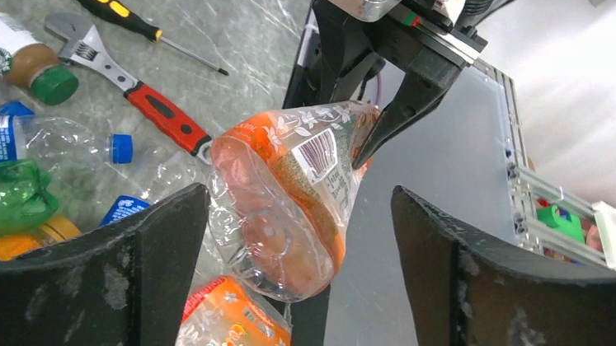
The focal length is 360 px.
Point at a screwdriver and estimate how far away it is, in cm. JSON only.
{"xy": [104, 6], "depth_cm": 42.9}
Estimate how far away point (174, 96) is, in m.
0.453
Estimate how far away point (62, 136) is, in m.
0.372
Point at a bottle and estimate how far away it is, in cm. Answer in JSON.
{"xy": [4, 47], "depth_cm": 33.7}
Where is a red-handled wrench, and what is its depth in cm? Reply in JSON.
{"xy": [72, 26], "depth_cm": 41.2}
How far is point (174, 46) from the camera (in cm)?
48.0
